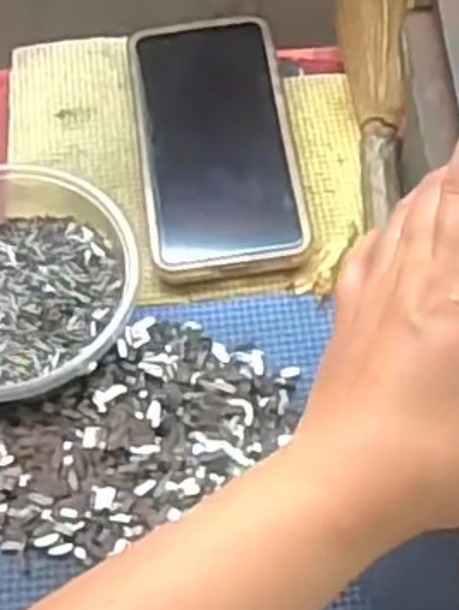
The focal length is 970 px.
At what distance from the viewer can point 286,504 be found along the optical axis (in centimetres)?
29.8

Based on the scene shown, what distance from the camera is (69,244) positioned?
1.465 ft

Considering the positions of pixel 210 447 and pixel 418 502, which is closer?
pixel 418 502

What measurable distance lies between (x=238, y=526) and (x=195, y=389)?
13.1 cm

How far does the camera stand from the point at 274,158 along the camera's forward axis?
0.489 metres

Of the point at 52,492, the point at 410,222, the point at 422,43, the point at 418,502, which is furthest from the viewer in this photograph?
the point at 422,43

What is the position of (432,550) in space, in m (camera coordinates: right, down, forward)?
(0.084, 0.101, 0.391)

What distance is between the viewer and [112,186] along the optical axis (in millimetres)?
496

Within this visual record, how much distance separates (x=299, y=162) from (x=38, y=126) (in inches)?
5.47

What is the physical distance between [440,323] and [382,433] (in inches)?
1.57

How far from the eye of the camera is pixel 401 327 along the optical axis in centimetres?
31.2

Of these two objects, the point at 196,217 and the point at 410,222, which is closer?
the point at 410,222

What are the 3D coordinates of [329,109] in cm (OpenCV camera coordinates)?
(5.3, -10.3, 51.7)

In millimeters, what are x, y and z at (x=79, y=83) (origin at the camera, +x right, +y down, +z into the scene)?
(-81, -119, 535)

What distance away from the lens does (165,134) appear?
498 millimetres

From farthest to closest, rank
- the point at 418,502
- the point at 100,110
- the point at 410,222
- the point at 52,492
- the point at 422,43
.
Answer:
the point at 100,110 → the point at 422,43 → the point at 52,492 → the point at 410,222 → the point at 418,502

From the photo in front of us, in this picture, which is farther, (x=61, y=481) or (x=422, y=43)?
(x=422, y=43)

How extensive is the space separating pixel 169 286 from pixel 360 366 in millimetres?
161

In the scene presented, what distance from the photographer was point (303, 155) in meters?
0.503

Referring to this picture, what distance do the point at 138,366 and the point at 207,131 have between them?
0.137 m

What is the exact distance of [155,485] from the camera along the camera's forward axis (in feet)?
1.321

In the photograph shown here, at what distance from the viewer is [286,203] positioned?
1.569ft

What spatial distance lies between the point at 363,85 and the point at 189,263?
0.452 feet
